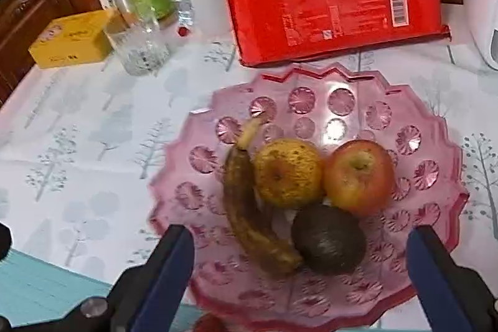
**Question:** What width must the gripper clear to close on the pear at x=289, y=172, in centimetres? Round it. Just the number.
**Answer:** 6

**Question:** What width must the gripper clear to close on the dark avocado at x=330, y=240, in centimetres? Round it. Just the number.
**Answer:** 6

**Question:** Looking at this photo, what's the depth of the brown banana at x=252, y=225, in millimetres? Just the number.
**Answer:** 320

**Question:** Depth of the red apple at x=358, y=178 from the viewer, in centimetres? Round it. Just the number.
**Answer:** 31

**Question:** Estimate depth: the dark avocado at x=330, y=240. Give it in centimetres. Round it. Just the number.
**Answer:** 29

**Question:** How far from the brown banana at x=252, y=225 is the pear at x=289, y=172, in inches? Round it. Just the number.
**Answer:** 2

